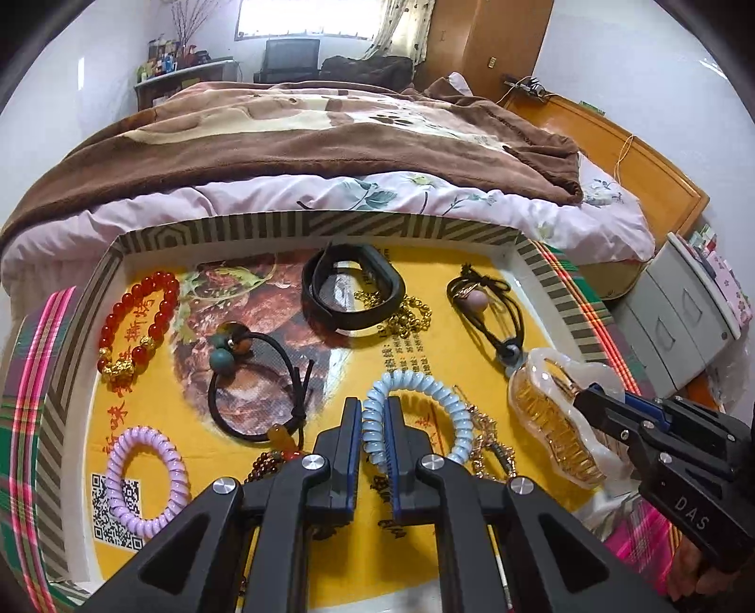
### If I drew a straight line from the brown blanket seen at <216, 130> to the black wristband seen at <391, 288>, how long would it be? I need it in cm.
Just about 64.7 cm.

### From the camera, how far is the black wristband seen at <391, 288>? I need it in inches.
6.3 in, roughly.

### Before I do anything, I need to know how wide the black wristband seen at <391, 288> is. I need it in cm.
Something like 5.8 cm.

